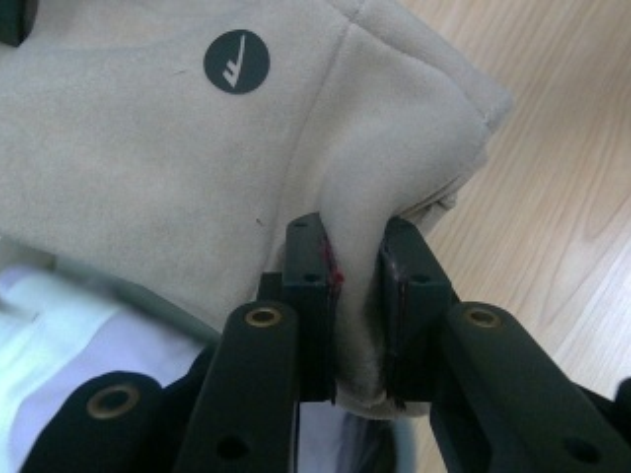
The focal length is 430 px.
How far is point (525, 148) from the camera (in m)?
0.236
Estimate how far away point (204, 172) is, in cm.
12.3
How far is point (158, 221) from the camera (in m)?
0.119
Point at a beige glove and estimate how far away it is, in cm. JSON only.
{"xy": [178, 123], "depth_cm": 12.8}
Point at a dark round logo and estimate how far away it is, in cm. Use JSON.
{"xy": [235, 62], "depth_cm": 12.9}
